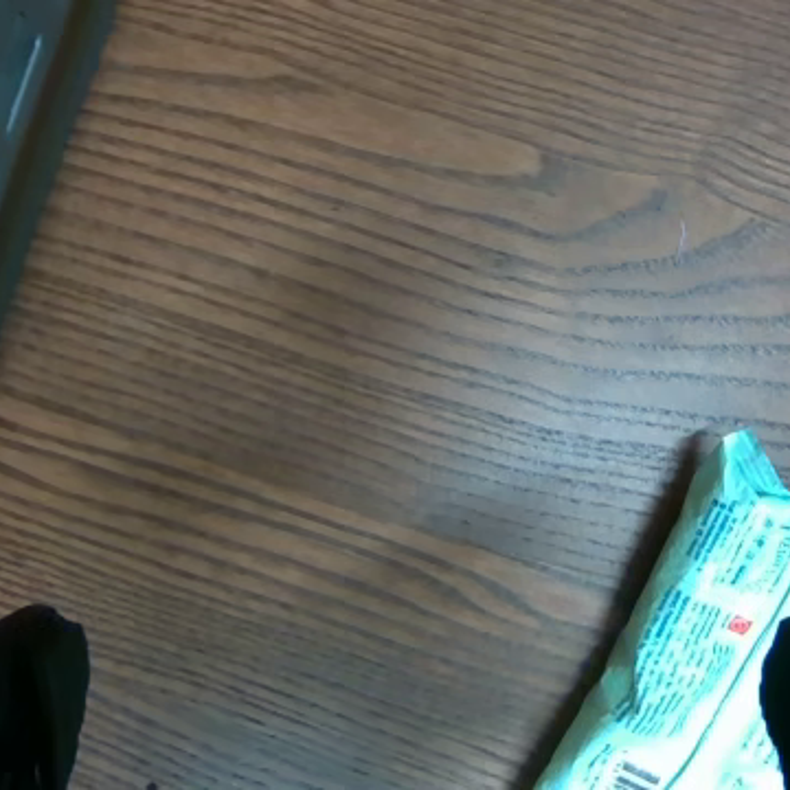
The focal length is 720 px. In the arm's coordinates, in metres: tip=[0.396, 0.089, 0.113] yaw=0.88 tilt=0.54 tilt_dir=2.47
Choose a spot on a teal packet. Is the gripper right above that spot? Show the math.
Teal packet: at (773, 558)
Spot straight below the gripper: (419, 542)
Error right in the picture ≈ 0.090 m
Error up in the picture ≈ 0.001 m
Picture right, in the arm's axes = (cos(yaw), sin(yaw)) = (cos(0.88), sin(0.88)) = (0.637, 0.771)
Picture up, in the arm's axes = (-sin(yaw), cos(yaw)) = (-0.771, 0.637)
Move = error right × picture right + error up × picture up = 0.090 × (0.637, 0.771) + 0.001 × (-0.771, 0.637) = (0.057, 0.070) m
Target = tip + move = (0.396, 0.089) + (0.057, 0.070) = (0.453, 0.159) m
Length of the move = √(0.057² + 0.070²) = 0.090 m
Lined up (within 0.02 m)? 0.090 ≥ 0.02, so no
